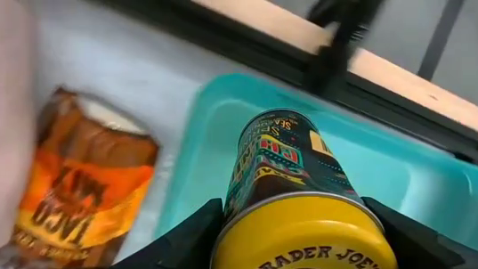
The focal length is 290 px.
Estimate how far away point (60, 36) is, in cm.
17.0
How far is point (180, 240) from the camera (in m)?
0.071
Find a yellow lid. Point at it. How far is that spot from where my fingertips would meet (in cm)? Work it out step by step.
Where the fingertips would meet: at (294, 211), depth: about 10.9 cm
Yellow lid: at (303, 259), depth: about 6.8 cm
Forward = object depth - fingertip depth = 6.8 - 10.9 = -4.1 cm
Right of the fingertips: about -0.2 cm
Down from the fingertips: about 0.4 cm
Straight-line distance = sqrt(forward^2 + right^2 + down^2) = sqrt((-4.1)^2 + (-0.2)^2 + 0.4^2) = 4.1 cm
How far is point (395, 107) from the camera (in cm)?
20.9
